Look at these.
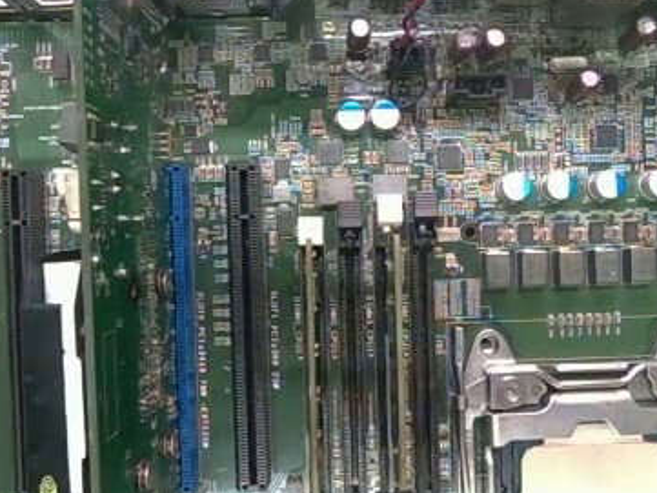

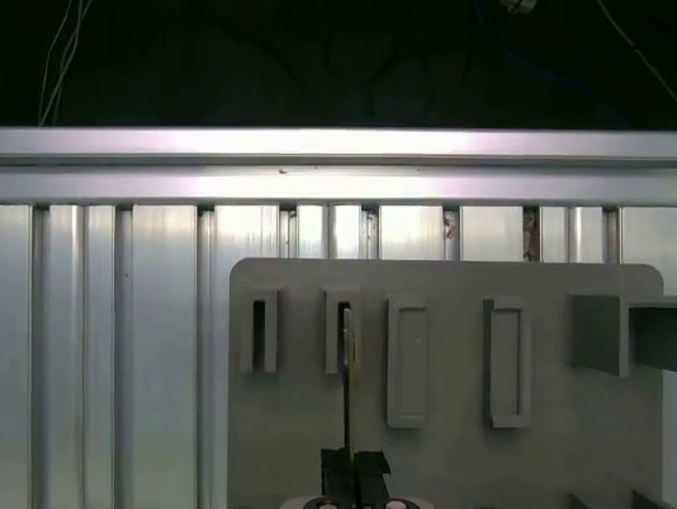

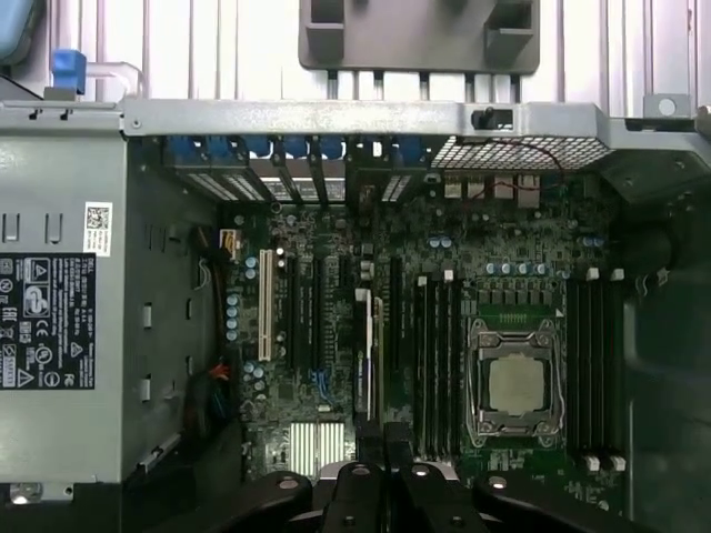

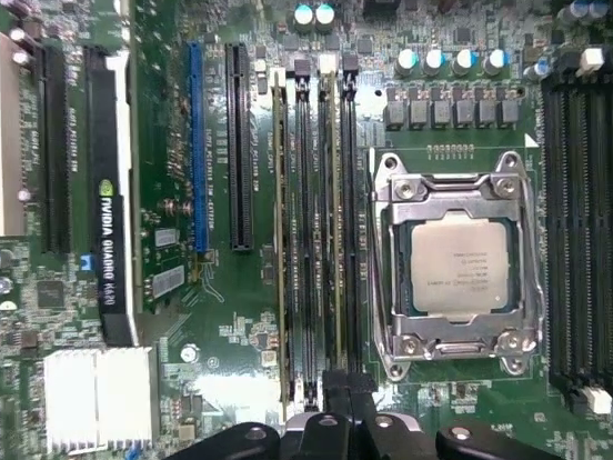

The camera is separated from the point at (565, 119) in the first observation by 0.204 meters.
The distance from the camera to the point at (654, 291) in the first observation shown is 0.203 meters.
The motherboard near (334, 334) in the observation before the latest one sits 0.351 meters from the camera.
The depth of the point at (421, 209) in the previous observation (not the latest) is 0.357 meters.
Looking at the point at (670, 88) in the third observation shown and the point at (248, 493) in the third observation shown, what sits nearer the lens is the point at (248, 493) in the third observation shown.
